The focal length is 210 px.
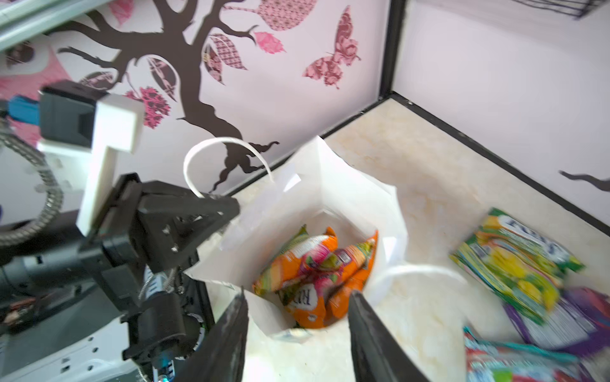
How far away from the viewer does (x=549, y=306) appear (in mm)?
326

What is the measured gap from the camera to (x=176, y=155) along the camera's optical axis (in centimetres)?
52.6

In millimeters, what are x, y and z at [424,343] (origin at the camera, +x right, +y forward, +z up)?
(215, 356, -253)

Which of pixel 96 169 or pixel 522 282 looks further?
pixel 522 282

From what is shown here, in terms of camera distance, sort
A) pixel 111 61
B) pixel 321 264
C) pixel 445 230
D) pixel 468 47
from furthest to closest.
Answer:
pixel 468 47 → pixel 445 230 → pixel 111 61 → pixel 321 264

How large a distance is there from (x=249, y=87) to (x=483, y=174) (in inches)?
22.61

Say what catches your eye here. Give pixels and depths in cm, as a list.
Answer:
- green-yellow packet [515, 261]: 36.0 cm

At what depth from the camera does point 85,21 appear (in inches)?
12.54

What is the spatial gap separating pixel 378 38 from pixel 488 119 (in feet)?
1.114

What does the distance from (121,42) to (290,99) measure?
35.7cm

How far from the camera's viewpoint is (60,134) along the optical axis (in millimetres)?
130

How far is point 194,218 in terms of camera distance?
0.213 m

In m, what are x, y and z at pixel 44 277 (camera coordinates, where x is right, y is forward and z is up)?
(-0.183, 0.155, -0.066)

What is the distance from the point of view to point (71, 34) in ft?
1.051

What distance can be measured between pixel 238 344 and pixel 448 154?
0.619m

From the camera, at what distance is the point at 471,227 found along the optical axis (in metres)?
0.435

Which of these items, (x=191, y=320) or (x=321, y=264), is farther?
(x=191, y=320)

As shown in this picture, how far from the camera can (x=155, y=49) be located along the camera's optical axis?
38.0 cm
